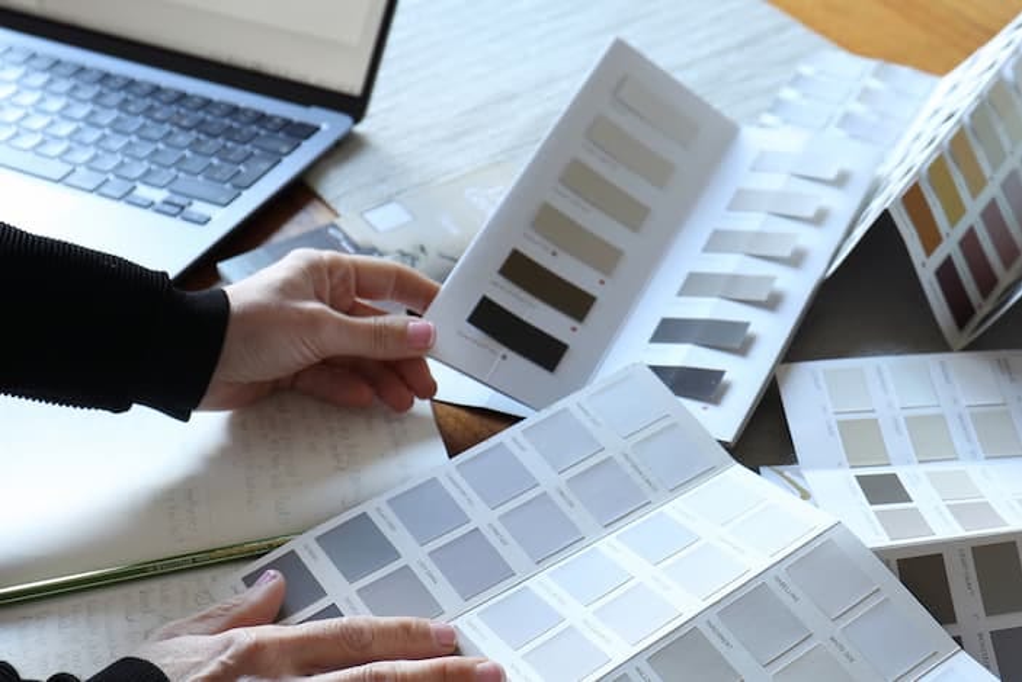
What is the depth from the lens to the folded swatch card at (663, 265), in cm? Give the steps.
Edges: (440, 396), (897, 96)
Real size across the view ≈ 40.0 cm
Size in pixels = √((897 - 440)² + (396 - 96)²) = 547 px
Focal length ≈ 1310 px
Depth = focal length · real size / size in pixels = 1310 · 40.0 / 547 = 95.8 cm
